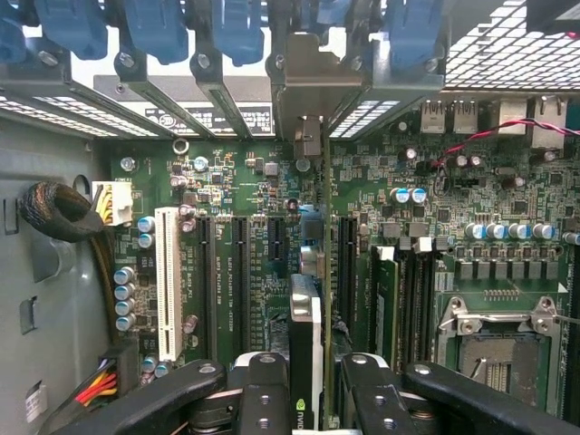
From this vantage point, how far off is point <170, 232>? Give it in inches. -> Around 7.7 inches
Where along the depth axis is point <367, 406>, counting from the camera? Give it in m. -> Around 0.083 meters
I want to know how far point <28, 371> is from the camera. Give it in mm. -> Around 149 millimeters
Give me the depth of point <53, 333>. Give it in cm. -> Around 16.5 centimeters
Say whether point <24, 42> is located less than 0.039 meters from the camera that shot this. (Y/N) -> N
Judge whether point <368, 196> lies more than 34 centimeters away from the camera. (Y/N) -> N
